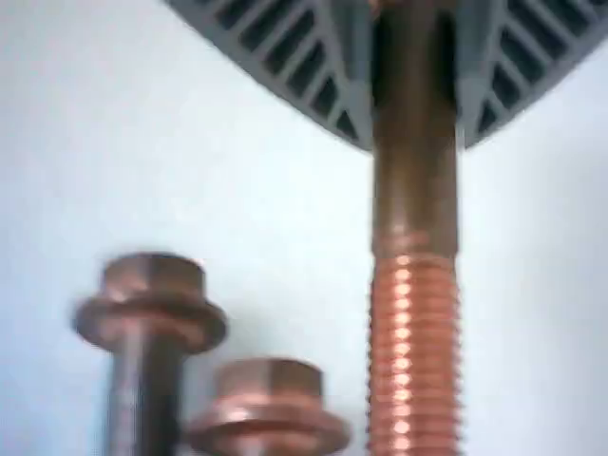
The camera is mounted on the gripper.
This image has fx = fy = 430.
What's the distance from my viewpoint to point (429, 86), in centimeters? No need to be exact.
Close to 8 cm.
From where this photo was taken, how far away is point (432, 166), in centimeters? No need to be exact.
Approximately 8 cm.
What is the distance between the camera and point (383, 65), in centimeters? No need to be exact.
About 9 cm from the camera.
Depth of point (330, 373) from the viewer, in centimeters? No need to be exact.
It's roughly 22 cm from the lens.
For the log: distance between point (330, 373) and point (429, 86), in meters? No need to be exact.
About 0.17 m apart.
